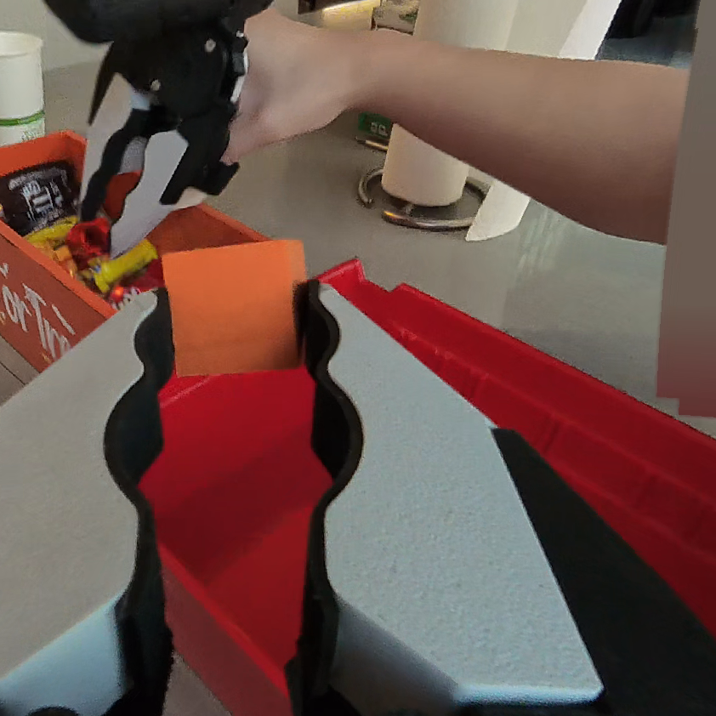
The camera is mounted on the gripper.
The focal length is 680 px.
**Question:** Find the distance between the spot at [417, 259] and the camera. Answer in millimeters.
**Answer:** 626

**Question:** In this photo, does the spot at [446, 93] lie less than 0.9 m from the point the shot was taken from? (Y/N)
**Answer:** Y

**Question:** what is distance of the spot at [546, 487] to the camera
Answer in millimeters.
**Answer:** 90

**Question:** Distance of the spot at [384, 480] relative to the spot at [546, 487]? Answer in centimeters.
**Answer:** 2.0

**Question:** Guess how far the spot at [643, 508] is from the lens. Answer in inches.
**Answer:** 14.1

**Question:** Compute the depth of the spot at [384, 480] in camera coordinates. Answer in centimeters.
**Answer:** 8.8

